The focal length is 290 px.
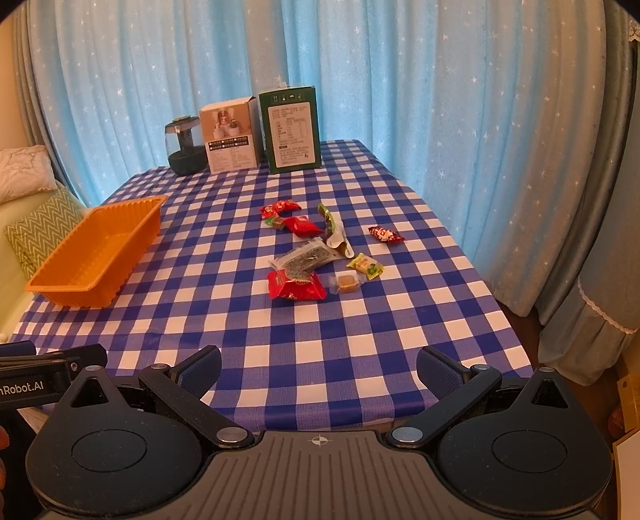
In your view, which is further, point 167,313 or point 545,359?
point 545,359

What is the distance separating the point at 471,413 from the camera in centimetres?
6.5

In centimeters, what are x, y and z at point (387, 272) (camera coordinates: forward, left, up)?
(38.9, -9.0, 0.6)

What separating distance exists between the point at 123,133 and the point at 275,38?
0.780m

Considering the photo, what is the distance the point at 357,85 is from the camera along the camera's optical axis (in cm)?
77.5

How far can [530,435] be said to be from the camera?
48 millimetres

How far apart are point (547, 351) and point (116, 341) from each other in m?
1.460

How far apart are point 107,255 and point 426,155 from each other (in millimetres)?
968

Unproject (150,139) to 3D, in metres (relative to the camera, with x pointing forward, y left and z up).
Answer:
(1.008, 0.705, 0.576)

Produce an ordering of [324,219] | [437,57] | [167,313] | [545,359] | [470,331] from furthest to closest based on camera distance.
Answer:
1. [545,359]
2. [437,57]
3. [324,219]
4. [167,313]
5. [470,331]

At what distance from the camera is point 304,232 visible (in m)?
0.447

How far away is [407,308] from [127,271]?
42.9cm

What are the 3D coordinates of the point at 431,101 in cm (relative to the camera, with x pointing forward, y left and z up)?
(78.2, -35.7, 55.7)

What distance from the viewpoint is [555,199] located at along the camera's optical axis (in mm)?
845

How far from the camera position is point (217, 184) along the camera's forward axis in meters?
0.676

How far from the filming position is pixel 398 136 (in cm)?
90.5

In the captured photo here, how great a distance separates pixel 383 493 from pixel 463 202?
1091mm

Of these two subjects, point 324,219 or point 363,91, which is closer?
point 324,219

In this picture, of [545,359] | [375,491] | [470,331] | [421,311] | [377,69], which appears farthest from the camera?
[545,359]

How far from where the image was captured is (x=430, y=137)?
86.6cm

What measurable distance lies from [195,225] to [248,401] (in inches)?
15.18

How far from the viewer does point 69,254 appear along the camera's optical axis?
1.409 feet

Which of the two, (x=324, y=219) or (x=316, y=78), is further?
(x=316, y=78)
